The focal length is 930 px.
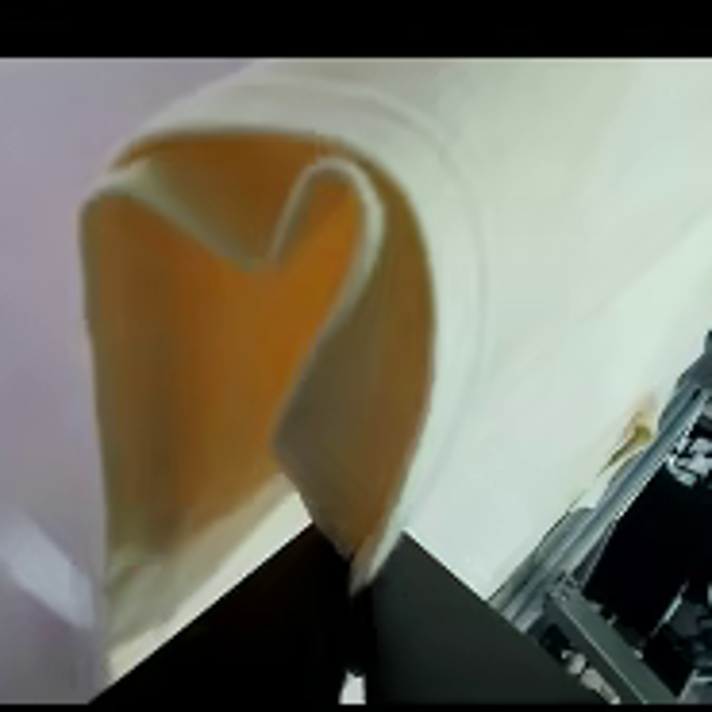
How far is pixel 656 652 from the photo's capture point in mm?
790

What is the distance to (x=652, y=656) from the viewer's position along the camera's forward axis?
79.0 centimetres

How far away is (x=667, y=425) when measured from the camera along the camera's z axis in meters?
0.867

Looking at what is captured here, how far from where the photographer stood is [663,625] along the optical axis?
2.588 ft

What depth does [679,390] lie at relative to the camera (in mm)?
914

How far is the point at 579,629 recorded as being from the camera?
2.129 ft

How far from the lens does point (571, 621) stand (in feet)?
2.145

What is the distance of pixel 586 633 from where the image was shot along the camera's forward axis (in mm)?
647

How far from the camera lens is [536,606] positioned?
26.35 inches
